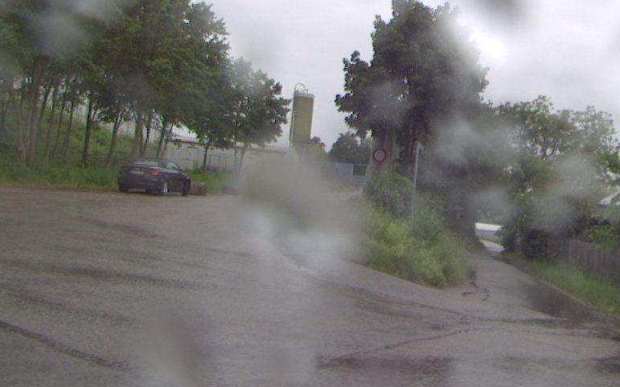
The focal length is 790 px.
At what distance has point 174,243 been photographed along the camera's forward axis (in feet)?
52.3

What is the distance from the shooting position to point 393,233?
64.4 feet

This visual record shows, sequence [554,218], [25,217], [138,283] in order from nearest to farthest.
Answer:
[138,283], [25,217], [554,218]

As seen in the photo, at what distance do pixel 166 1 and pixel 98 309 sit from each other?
1266 inches

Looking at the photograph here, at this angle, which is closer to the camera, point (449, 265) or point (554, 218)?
point (449, 265)

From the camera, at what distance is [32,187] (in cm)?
2782

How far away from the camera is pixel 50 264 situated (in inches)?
445

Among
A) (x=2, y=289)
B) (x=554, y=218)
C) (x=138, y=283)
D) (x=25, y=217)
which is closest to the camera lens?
(x=2, y=289)

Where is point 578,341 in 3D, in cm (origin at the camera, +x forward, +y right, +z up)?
(1078, 382, -203)

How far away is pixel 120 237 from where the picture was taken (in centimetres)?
1555

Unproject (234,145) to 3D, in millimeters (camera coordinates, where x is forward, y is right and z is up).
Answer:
(72727, -6475, 4082)

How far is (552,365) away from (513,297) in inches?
424

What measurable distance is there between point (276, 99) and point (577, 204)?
36.0m

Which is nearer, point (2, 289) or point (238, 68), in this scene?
point (2, 289)

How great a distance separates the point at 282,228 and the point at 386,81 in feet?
57.1

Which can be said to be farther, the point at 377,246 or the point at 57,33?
the point at 57,33

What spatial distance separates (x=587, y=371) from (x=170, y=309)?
4.57m

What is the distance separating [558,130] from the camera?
62.2 metres

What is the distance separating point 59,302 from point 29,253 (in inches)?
158

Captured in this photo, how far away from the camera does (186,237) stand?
16.9 metres

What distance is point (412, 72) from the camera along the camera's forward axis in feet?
124

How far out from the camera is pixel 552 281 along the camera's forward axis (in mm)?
25538

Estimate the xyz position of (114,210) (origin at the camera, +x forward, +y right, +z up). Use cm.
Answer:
(2134, -495, -44)
